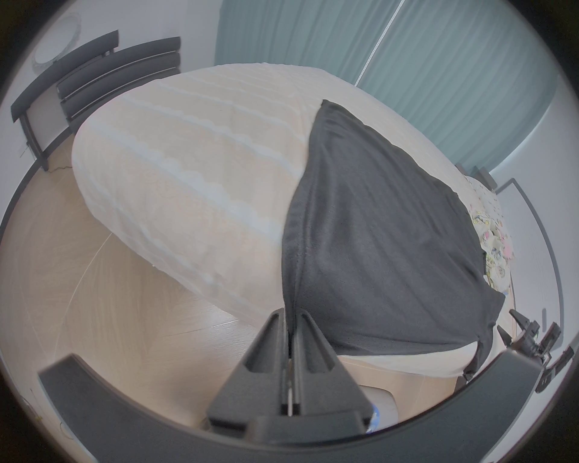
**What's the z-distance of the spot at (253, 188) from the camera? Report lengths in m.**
0.133 meters.

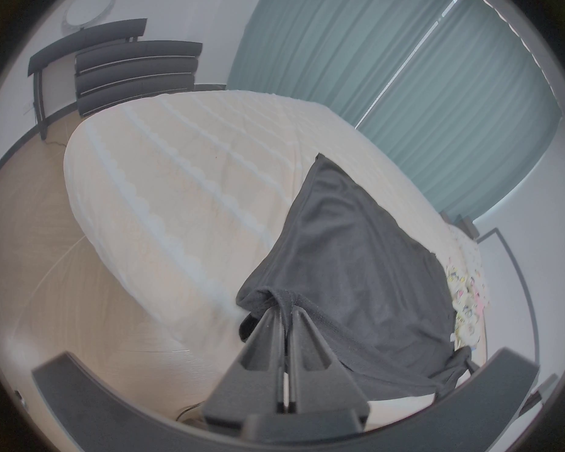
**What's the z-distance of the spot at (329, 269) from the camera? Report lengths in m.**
0.176 meters.

